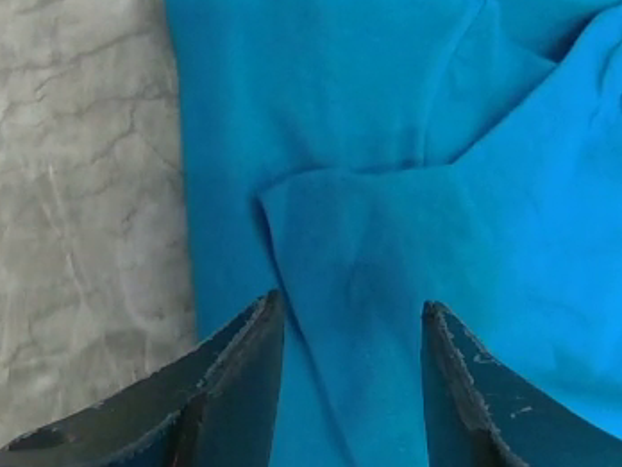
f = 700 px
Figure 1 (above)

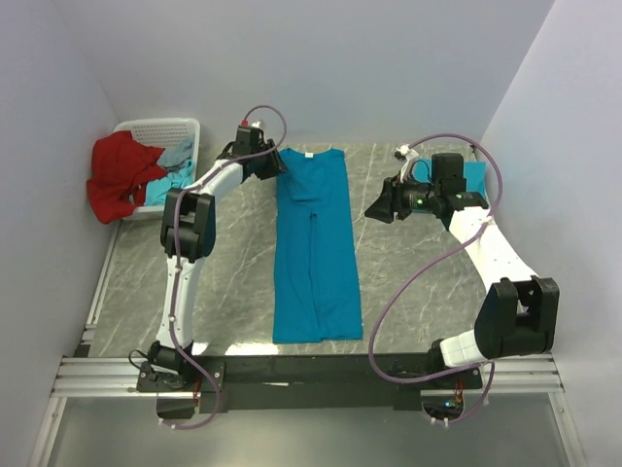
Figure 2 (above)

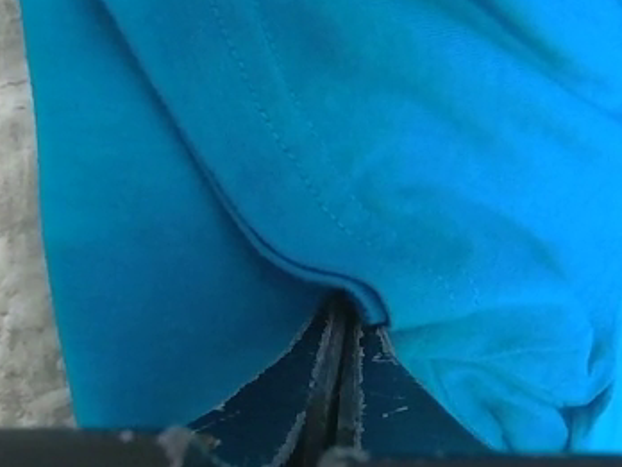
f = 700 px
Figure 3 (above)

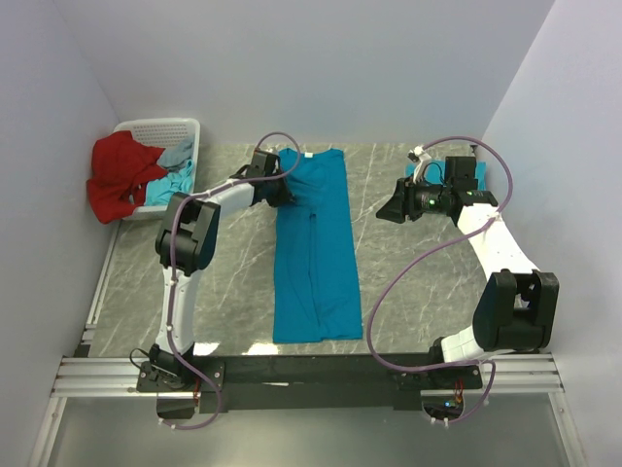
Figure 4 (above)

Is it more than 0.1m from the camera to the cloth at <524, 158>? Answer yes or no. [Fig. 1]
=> Yes
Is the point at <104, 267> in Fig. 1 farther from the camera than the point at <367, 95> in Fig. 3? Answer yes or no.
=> Yes
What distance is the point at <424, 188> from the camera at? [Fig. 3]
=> Approximately 0.149m
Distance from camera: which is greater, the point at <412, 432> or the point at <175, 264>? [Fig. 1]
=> The point at <412, 432>
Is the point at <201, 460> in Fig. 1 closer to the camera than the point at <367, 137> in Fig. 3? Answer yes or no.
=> Yes
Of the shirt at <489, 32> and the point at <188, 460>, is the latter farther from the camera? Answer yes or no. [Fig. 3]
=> No
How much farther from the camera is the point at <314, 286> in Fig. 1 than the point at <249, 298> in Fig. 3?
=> 0.040m
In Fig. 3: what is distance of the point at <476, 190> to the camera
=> Approximately 0.154m
